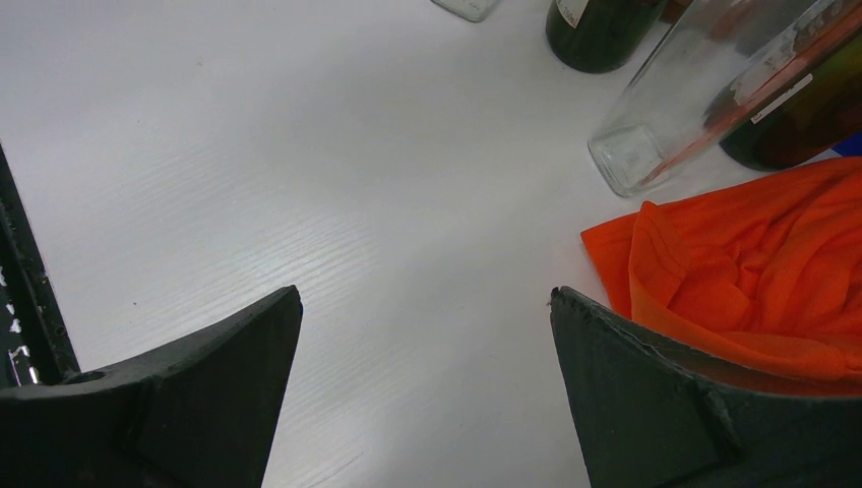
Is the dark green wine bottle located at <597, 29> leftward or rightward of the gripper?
Right, that's it.
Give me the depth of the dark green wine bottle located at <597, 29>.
That's 29.7 cm.
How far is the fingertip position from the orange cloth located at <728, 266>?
About 22.3 cm straight-line.
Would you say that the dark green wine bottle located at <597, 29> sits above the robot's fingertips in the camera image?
Yes.
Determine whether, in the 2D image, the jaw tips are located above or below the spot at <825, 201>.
The jaw tips appear below the spot at <825, 201> in the 2D image.
